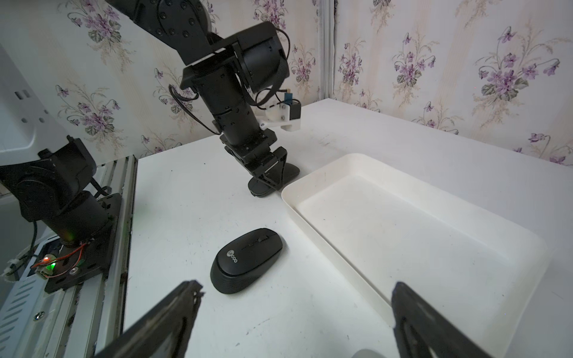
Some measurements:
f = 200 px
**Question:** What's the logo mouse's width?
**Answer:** 5.9 cm.

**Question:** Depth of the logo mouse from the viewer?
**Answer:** 25.5 cm.

